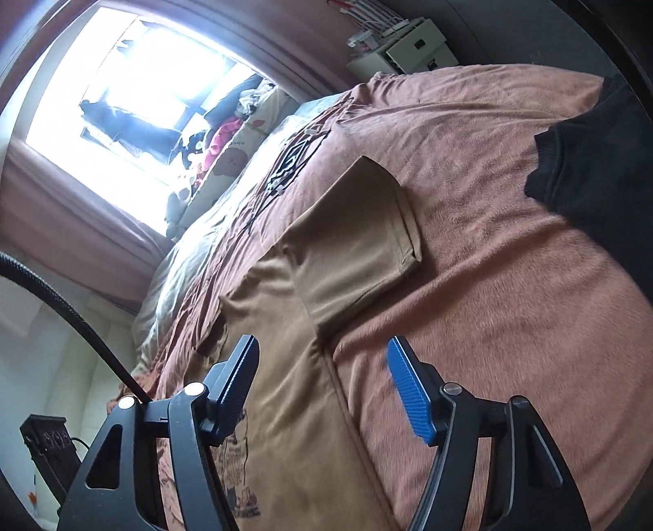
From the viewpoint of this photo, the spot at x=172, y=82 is 1321 mm away.
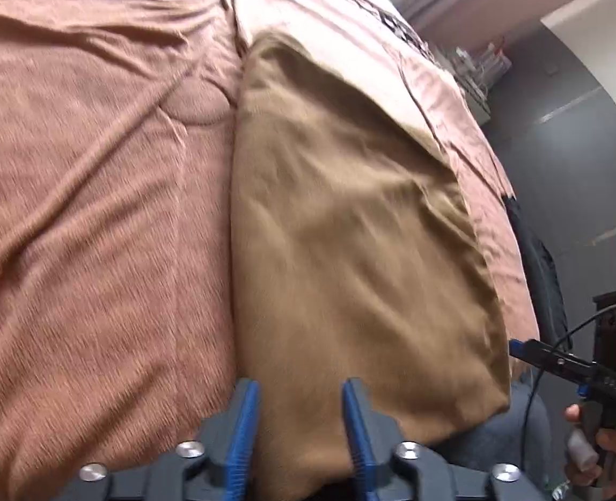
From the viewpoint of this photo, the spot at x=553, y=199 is 1311 mm away.
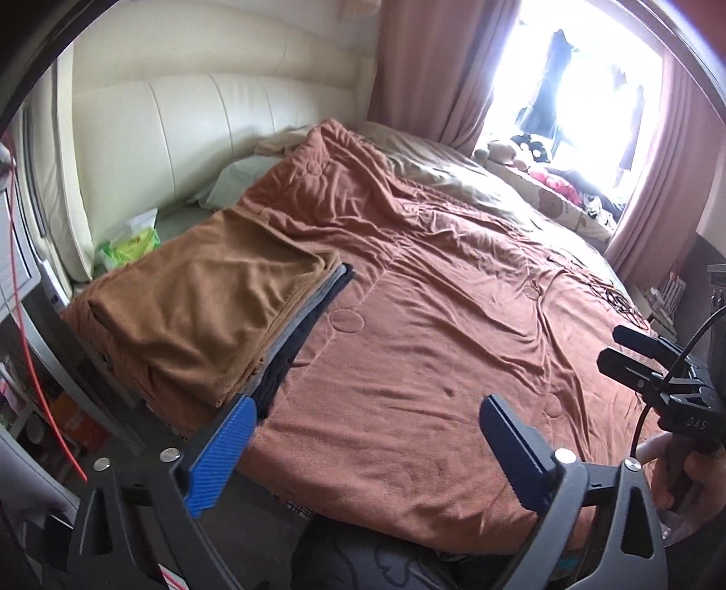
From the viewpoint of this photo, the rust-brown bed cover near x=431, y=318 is 492 mm away.
